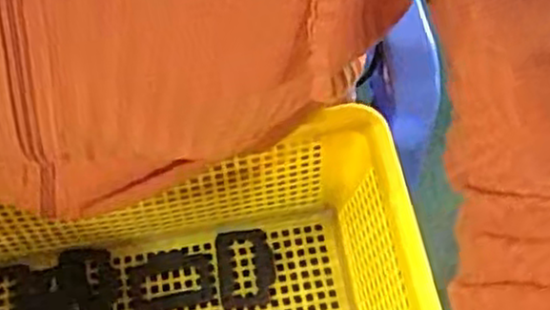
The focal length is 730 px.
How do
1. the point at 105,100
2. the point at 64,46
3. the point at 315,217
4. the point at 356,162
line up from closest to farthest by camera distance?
1. the point at 64,46
2. the point at 105,100
3. the point at 356,162
4. the point at 315,217

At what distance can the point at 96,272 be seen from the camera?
0.493m

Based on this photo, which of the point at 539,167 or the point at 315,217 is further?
the point at 315,217

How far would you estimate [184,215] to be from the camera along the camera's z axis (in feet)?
1.581

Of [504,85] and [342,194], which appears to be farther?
[342,194]

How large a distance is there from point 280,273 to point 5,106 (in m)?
0.280

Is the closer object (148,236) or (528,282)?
(528,282)

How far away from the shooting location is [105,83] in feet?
0.828

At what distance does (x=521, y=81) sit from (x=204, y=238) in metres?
0.293

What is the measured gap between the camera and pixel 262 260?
497mm

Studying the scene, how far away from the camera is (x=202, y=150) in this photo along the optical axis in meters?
0.318

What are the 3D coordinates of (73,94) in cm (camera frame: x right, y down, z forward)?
(-7.0, -2.1, 25.3)

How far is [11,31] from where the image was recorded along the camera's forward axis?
0.223 metres

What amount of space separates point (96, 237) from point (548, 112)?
12.62 inches

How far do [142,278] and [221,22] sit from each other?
294 mm

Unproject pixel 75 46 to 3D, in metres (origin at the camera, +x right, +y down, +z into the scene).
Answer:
(-0.064, -0.035, 0.235)

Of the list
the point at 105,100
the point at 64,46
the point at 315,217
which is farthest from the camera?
the point at 315,217

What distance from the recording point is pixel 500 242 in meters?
0.301

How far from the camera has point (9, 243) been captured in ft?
1.574

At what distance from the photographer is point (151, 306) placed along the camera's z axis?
485 mm

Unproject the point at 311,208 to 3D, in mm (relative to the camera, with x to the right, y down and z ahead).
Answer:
(25, 37, 502)

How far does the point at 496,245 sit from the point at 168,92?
0.148 m

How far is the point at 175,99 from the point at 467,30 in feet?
0.357
